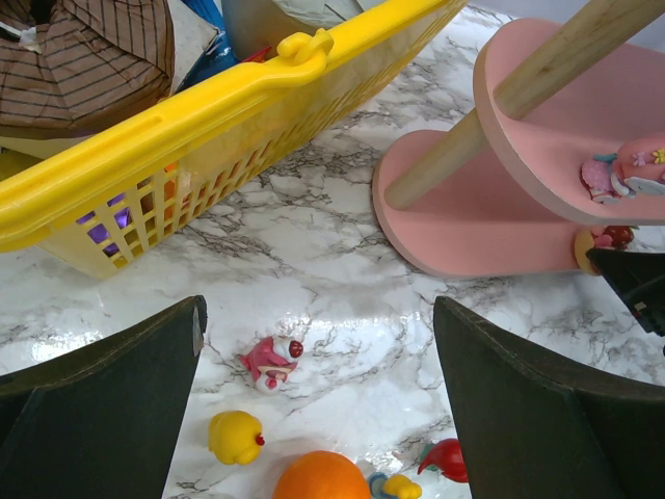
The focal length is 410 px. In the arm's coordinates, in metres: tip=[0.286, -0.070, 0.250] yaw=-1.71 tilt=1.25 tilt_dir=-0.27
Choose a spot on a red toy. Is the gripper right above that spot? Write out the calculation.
Red toy: at (271, 363)
Spot straight below the gripper: (230, 363)
Offset right in the image ~ 0.026 m
Offset up in the image ~ -0.003 m
Image right, in the arm's axes = (cos(yaw), sin(yaw)) = (cos(-1.71), sin(-1.71)) = (-0.139, -0.990)
Image up, in the arm's axes = (-sin(yaw), cos(yaw)) = (0.990, -0.139)
Move = offset right * image right + offset up * image up = 0.026 * (-0.139, -0.990) + (-0.003) * (0.990, -0.139) = (-0.007, -0.025) m
New position = tip + move = (0.286, -0.070) + (-0.007, -0.025) = (0.279, -0.095) m
Length of the move = sqrt((-0.007)**2 + (-0.025)**2) = 0.026 m
Lined up (within 0.02 m)? 0.026 >= 0.02, so no
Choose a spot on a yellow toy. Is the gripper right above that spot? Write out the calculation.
Yellow toy: at (236, 441)
Spot straight below the gripper: (230, 363)
Offset right in the image ~ 0.002 m
Offset up in the image ~ -0.059 m
Image right, in the arm's axes = (cos(yaw), sin(yaw)) = (cos(-1.71), sin(-1.71)) = (-0.139, -0.990)
Image up, in the arm's axes = (-sin(yaw), cos(yaw)) = (0.990, -0.139)
Move = offset right * image right + offset up * image up = 0.002 * (-0.139, -0.990) + (-0.059) * (0.990, -0.139) = (-0.059, 0.006) m
New position = tip + move = (0.286, -0.070) + (-0.059, 0.006) = (0.227, -0.064) m
Length of the move = sqrt((-0.059)**2 + 0.006**2) = 0.059 m
Lined up (within 0.02 m)? 0.059 >= 0.02, so no
